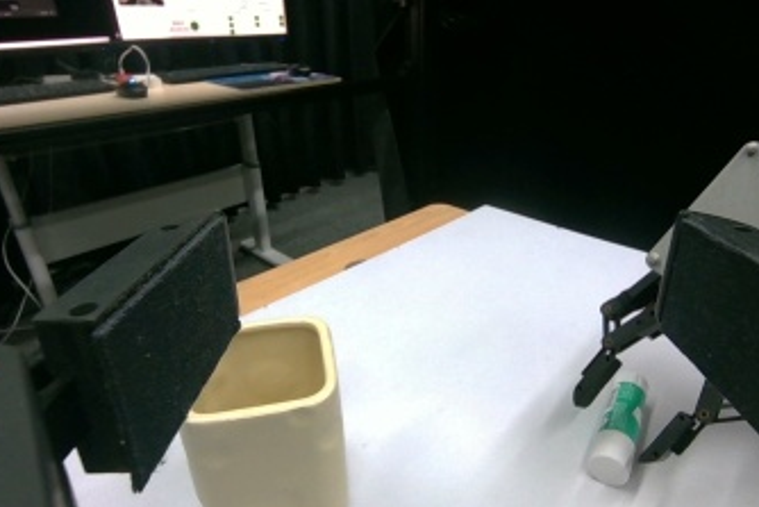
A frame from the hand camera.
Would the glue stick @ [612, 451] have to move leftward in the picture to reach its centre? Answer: yes
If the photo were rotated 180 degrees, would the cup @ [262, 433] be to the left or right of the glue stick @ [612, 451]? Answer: right
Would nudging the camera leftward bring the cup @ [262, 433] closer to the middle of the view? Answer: yes
